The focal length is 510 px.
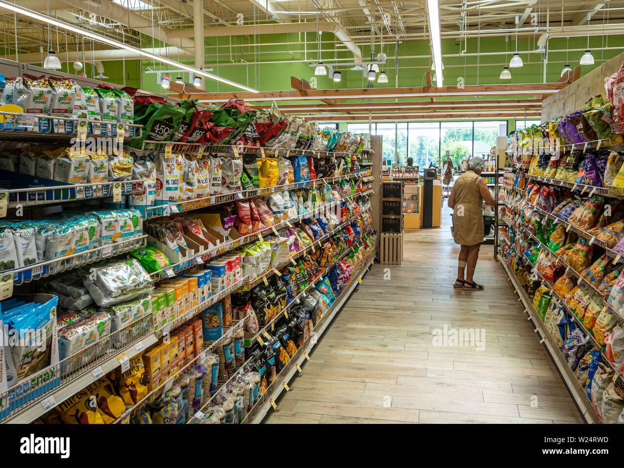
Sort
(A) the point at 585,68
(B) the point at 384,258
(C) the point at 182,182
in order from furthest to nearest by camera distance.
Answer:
1. (A) the point at 585,68
2. (B) the point at 384,258
3. (C) the point at 182,182

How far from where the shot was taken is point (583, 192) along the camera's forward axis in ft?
14.7

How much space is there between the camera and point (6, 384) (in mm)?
1501

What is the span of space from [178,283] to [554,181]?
13.1ft

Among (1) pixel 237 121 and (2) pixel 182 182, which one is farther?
(1) pixel 237 121

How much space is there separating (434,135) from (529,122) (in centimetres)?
405

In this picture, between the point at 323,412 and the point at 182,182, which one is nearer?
the point at 182,182

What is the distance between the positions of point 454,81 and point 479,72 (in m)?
1.07

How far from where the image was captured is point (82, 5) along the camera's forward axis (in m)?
9.98

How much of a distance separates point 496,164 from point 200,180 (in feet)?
27.6

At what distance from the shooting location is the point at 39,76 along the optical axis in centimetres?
207

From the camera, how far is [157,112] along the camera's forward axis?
2.28 meters

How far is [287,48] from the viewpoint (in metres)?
17.5

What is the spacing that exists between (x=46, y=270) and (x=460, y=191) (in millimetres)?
6557

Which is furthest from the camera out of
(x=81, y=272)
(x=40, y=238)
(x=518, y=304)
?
(x=518, y=304)

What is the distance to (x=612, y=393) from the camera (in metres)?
2.91

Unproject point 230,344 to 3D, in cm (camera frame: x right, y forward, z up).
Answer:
(-52, 325, -71)

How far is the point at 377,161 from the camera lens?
9581mm

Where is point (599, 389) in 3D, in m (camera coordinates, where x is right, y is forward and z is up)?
(1.78, 3.13, -0.96)

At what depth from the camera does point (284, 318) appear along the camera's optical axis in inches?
174

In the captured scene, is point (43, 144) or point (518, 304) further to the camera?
point (518, 304)

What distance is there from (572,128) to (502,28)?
43.8 ft

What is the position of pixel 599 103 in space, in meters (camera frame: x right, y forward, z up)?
(2.03, 3.58, 0.92)
